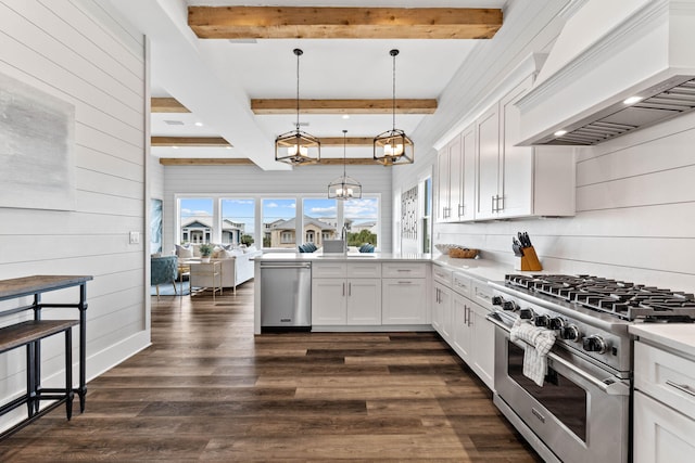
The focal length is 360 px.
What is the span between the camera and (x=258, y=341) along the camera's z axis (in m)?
3.90

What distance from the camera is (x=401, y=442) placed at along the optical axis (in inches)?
80.4

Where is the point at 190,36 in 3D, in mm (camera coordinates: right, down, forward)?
(-1515, -1887, 3438)

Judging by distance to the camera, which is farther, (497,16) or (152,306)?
(152,306)

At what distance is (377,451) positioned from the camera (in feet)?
6.44

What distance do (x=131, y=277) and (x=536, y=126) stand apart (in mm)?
3519

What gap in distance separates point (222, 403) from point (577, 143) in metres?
2.87

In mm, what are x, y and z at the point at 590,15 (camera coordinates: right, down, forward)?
(1100, -980, 1614)

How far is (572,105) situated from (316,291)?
3154mm

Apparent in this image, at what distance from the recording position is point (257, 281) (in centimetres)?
417

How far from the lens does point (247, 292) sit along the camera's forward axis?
696 cm

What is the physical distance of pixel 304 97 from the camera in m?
5.38

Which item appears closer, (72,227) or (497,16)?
(72,227)

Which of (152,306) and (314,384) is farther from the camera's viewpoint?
(152,306)

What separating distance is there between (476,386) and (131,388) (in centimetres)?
263

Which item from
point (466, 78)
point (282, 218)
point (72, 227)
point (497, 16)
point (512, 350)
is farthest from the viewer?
point (282, 218)

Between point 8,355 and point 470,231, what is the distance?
4.06 metres

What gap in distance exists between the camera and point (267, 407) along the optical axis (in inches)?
96.3

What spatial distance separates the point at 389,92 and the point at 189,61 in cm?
272

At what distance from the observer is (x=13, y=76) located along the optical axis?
6.96 feet

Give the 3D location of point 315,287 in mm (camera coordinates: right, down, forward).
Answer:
(-375, 661, 4168)

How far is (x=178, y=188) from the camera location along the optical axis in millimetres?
9742

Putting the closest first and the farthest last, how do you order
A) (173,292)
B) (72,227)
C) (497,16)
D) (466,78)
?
(72,227) < (497,16) < (466,78) < (173,292)
